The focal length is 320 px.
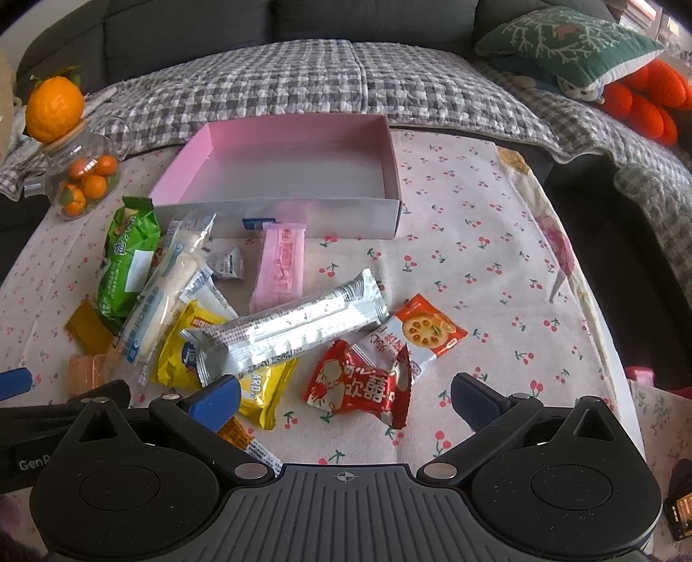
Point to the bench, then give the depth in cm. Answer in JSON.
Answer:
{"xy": [498, 268], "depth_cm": 27.4}

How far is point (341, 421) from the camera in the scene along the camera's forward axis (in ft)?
0.650

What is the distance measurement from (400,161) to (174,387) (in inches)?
13.88

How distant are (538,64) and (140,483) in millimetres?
856

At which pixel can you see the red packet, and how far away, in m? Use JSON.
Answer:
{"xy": [361, 383], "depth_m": 0.184}

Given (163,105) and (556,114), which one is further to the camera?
(556,114)

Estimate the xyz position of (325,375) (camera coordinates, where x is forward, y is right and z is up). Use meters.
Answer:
(0.213, -0.014, -0.052)

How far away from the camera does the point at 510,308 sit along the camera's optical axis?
24.9 centimetres

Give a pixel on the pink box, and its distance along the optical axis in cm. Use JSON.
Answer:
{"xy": [299, 173], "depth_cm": 35.9}

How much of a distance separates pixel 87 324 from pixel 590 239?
2.575 feet

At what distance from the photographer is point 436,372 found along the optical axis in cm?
21.8

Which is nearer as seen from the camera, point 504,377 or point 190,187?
point 504,377

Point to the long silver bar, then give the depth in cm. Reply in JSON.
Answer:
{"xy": [290, 322], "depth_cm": 19.0}

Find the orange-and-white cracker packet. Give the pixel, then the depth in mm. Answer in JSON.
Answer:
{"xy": [418, 333], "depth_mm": 225}

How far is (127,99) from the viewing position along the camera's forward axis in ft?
1.680

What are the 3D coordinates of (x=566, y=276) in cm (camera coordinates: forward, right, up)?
(27.0, 22.2, 2.3)

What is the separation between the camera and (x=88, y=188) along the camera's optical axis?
336mm

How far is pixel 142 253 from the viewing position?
223 millimetres

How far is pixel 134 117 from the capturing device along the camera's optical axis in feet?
1.279

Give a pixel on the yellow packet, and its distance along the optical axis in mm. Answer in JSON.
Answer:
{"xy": [268, 395], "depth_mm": 198}

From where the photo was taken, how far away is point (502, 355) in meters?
0.224

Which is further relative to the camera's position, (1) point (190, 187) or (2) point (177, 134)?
(2) point (177, 134)

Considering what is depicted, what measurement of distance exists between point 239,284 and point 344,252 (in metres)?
0.095
